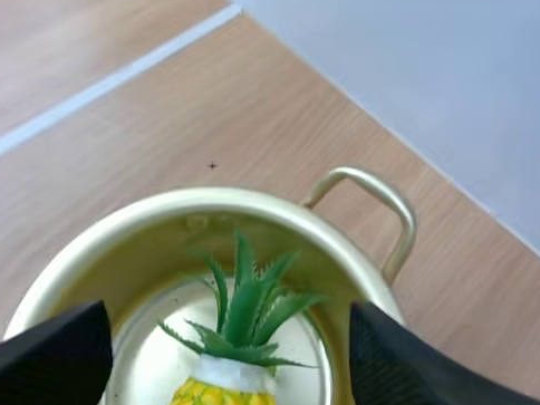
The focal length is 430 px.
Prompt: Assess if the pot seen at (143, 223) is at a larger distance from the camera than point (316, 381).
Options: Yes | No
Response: No

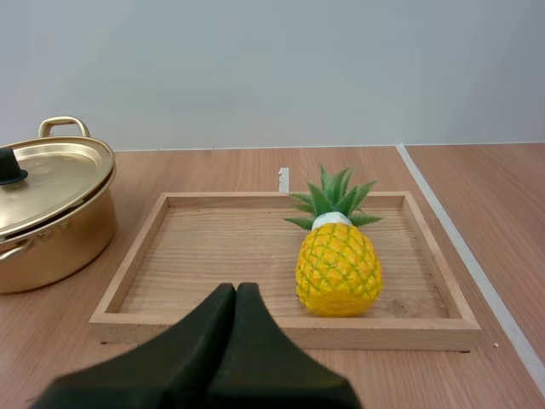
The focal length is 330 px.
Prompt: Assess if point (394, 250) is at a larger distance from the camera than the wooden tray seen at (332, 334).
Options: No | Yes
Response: Yes

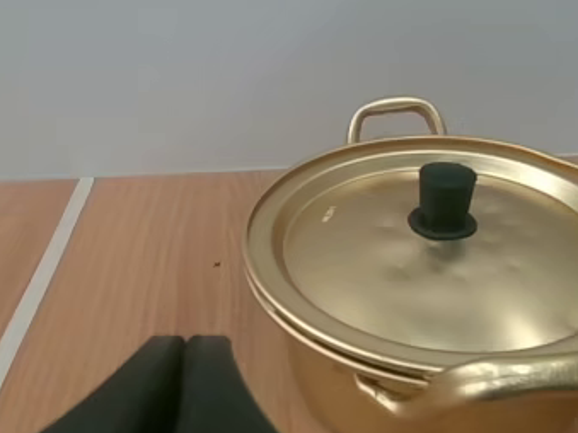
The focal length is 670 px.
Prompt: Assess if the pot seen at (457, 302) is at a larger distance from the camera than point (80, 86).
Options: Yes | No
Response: No

